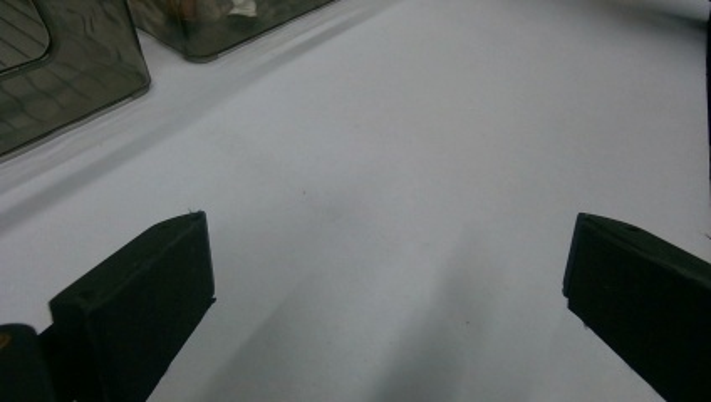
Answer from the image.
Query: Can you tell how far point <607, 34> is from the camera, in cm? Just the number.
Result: 31.4
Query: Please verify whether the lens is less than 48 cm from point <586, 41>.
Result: Yes.
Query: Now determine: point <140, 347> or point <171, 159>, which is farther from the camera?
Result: point <171, 159>
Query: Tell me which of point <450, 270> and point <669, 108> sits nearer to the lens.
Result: point <450, 270>
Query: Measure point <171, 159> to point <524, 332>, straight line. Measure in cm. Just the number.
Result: 15.6
